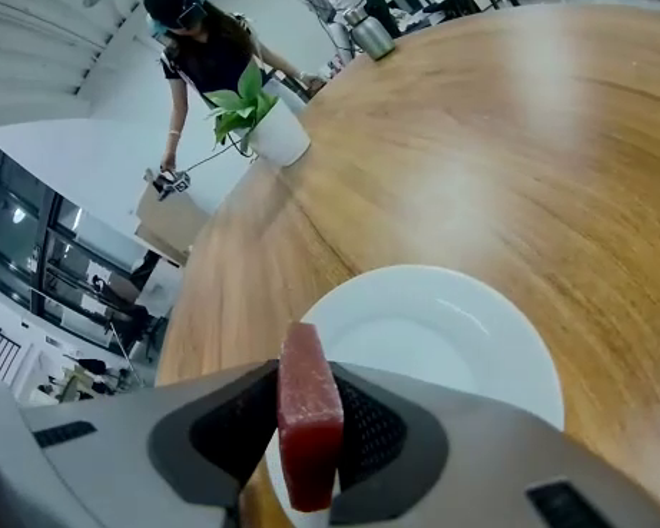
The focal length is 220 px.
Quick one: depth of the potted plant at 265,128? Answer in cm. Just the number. 31.7
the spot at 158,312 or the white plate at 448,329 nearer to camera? white plate at 448,329
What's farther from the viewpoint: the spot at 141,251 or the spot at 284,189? spot at 141,251
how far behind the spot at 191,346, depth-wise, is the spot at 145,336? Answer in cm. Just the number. 211.5
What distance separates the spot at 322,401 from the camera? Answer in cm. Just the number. 7.1
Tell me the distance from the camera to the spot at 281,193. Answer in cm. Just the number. 35.0
